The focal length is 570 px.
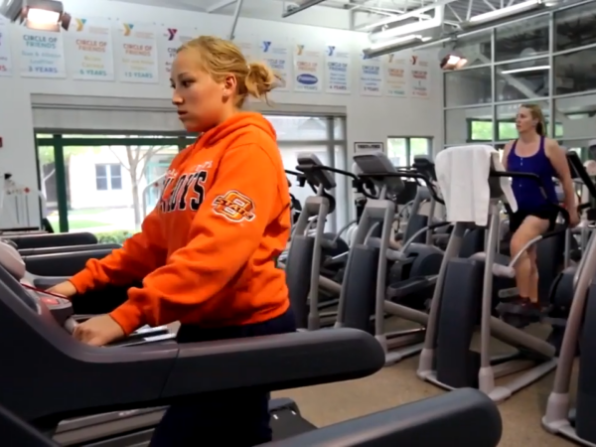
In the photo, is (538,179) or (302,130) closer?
(538,179)

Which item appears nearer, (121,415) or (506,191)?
(121,415)

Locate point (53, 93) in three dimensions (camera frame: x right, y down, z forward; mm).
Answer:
(-3149, -1670, 7481)

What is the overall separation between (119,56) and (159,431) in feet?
24.6

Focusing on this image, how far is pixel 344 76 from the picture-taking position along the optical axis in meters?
9.78

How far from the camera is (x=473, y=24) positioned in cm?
801

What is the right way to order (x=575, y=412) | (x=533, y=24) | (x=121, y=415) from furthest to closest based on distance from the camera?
(x=533, y=24), (x=575, y=412), (x=121, y=415)

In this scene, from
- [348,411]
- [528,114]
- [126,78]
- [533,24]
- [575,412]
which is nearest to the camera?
[575,412]

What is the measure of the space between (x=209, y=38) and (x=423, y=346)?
303 centimetres

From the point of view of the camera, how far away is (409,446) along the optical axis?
94 cm

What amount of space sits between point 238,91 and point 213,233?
45 cm

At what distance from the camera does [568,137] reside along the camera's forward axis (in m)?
8.97

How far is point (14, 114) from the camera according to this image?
727cm

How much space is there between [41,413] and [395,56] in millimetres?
10287

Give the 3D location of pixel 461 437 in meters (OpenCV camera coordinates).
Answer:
(0.29, 0.38, 0.99)

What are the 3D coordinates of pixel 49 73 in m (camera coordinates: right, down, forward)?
(-3.17, -1.92, 7.42)

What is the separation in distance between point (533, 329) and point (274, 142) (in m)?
3.91

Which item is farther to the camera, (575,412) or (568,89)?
(568,89)

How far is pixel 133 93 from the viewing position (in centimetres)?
803

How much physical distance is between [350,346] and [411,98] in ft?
32.7

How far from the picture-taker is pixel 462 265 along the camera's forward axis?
3296 mm

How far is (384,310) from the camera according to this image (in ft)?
13.6

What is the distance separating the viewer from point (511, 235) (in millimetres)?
4732
